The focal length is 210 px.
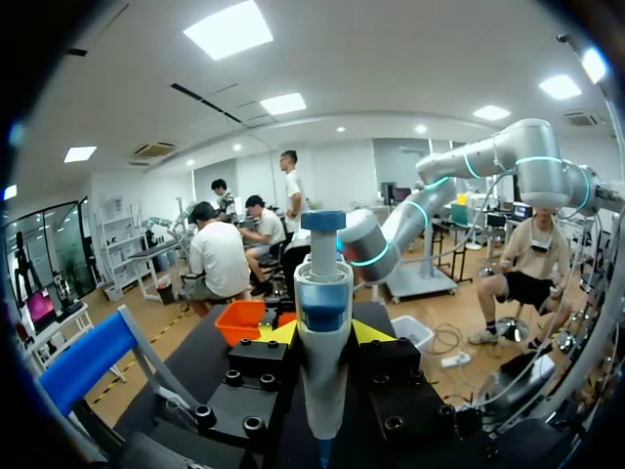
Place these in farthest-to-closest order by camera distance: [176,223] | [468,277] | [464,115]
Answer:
1. [464,115]
2. [176,223]
3. [468,277]

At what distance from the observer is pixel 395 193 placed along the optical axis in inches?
189.96

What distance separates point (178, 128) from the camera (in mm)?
2356

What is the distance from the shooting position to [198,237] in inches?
53.01

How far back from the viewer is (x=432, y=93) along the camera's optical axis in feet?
7.000

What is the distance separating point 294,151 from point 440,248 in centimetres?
236.0

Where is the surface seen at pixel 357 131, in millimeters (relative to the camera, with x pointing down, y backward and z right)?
(-2517, -4106, 798)

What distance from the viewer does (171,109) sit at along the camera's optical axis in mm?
1726

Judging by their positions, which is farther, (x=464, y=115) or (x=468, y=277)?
(x=464, y=115)

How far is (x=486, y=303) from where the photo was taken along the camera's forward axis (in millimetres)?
1165

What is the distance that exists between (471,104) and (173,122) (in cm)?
470.7

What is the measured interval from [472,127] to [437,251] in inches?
113.51

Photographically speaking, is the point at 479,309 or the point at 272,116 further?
the point at 272,116

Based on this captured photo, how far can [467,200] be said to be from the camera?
3.227 m

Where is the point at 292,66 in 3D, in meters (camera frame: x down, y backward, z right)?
(-1.911, -1.612, -0.321)

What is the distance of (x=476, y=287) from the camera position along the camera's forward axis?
1.959 meters

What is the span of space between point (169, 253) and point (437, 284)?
18.432ft
